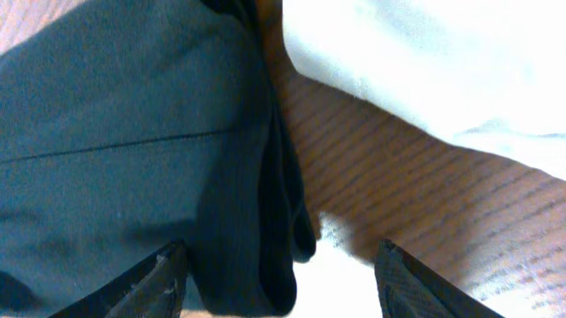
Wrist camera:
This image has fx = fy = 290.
You're trying to reach the dark cloth at 148,160. Move left or right? Tell me briefly.
Left, judging by the image.

How should the jaws travel relative to themselves to get to the white garment at 455,62? Tell me briefly.
4.5 centimeters right, 6.3 centimeters up and 0.6 centimeters forward in the hand's frame.

how far is the dark cloth at 148,160 in front of gripper along the direction its pointing
Tell me briefly.
Estimated 4.0 centimeters.

